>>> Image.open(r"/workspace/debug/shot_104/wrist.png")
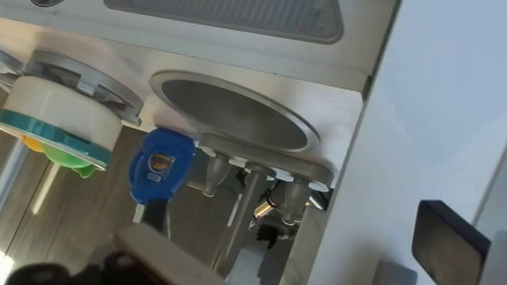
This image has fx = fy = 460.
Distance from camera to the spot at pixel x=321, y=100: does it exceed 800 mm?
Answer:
nope
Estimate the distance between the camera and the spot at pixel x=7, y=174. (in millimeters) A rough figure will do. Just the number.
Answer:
687
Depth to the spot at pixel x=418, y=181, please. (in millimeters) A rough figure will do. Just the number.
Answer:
238
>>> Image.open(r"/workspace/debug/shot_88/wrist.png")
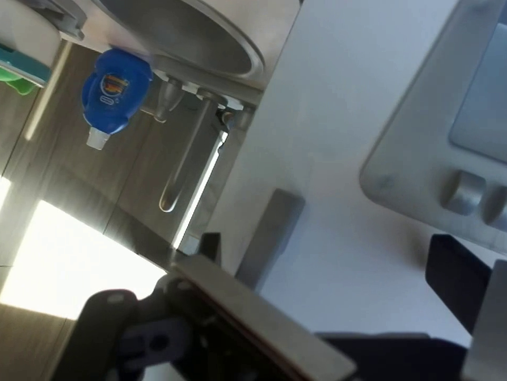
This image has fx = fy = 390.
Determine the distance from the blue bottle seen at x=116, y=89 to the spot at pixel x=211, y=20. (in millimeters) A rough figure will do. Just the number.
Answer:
246
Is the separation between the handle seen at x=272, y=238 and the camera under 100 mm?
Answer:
nope
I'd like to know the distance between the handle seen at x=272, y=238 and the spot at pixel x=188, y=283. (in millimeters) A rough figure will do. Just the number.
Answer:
50
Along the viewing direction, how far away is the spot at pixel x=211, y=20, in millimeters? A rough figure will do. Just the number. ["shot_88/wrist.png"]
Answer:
295
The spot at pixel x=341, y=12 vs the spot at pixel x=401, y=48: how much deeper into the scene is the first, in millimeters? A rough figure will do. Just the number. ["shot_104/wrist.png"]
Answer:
61
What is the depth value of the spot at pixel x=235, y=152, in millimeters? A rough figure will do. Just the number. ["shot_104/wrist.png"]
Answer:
544
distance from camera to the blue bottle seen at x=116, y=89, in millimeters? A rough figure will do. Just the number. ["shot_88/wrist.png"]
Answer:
496
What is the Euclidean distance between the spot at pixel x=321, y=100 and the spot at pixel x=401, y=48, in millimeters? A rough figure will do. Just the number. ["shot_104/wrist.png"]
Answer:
82
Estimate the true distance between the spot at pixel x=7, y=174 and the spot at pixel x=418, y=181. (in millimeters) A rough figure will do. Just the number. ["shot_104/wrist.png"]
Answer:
648
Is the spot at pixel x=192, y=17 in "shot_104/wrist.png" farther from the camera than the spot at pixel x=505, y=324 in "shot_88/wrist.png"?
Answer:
yep
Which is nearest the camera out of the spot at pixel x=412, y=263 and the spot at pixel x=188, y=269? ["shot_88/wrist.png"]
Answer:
spot at pixel x=188, y=269
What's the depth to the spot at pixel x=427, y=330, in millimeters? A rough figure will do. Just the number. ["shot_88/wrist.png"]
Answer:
159
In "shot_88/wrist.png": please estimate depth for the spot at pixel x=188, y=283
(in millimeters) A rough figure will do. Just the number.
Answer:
109
